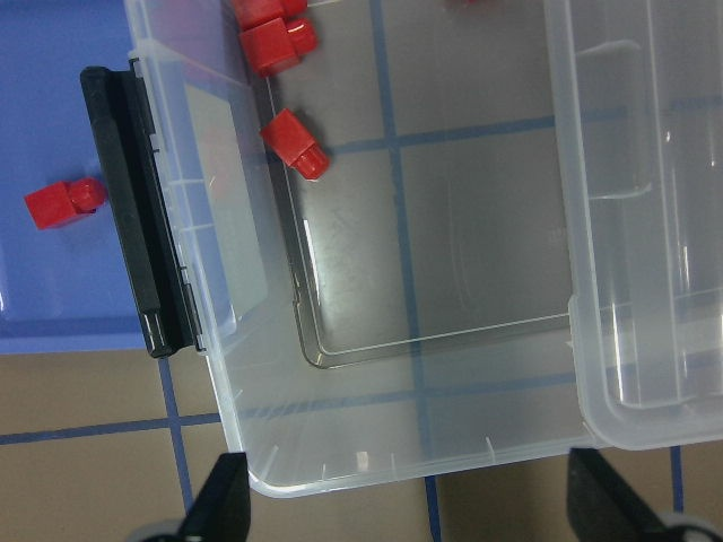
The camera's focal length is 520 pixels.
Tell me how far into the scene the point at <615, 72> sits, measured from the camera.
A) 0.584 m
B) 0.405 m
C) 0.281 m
C
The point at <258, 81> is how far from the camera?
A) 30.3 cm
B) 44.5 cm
B
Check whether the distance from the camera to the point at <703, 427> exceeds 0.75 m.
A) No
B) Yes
A
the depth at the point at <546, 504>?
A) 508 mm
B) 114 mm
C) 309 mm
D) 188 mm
A
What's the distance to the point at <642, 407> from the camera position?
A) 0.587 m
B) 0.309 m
B
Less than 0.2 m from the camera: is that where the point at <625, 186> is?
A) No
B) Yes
A
